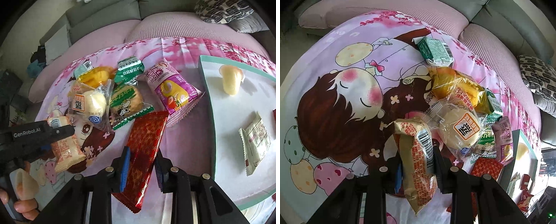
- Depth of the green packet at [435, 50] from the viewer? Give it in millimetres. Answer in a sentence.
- Looking through the camera, the green packet at [435, 50] is about 168 millimetres away.
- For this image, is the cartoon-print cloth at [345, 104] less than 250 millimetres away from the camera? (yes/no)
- yes
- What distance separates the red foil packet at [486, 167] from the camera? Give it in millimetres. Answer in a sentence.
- Relative to the camera, the red foil packet at [486, 167] sits at a depth of 153 millimetres.
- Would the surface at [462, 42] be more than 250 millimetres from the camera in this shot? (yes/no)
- yes
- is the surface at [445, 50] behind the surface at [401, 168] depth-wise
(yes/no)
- yes
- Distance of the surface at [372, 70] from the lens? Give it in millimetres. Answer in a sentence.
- The camera is separated from the surface at [372, 70] by 150 millimetres.
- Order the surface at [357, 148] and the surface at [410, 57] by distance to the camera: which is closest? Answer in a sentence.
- Of the surface at [357, 148] and the surface at [410, 57], the one in front from the camera's view is the surface at [357, 148].
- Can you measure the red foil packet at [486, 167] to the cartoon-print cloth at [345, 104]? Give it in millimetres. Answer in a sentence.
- The red foil packet at [486, 167] and the cartoon-print cloth at [345, 104] are 249 millimetres apart.
